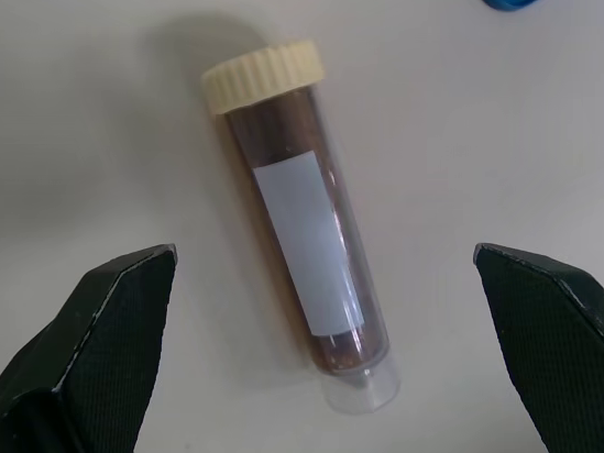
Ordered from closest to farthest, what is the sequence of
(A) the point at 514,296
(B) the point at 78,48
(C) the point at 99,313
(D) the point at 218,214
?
(C) the point at 99,313
(A) the point at 514,296
(B) the point at 78,48
(D) the point at 218,214

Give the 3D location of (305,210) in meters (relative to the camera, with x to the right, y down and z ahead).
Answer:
(0.001, -0.005, 0.129)

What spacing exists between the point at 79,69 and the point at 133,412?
9.6 centimetres

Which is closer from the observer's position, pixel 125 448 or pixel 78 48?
pixel 125 448

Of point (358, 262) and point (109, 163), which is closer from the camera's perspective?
point (109, 163)

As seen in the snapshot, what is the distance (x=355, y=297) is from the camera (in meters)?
0.14

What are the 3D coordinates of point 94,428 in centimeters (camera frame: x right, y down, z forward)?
(-3.0, 2.9, 6.2)

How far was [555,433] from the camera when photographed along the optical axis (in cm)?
7.5

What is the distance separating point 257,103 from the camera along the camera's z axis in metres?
0.12

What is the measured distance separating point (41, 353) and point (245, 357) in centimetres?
9.8

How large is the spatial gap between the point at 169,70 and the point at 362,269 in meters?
0.09

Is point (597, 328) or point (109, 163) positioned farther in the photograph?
point (109, 163)

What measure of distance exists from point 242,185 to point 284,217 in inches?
0.89

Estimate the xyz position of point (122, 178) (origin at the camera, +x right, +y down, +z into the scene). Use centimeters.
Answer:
(-5.4, -1.4, 12.8)

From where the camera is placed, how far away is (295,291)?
5.65 inches

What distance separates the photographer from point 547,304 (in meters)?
0.08

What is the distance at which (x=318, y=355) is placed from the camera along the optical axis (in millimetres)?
147

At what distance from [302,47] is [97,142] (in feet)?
0.22

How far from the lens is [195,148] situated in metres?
0.14

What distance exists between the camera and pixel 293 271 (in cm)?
13.7

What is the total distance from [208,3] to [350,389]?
144 mm

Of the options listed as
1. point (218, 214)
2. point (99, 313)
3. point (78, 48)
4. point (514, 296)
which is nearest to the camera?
point (99, 313)

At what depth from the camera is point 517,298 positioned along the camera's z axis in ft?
0.28
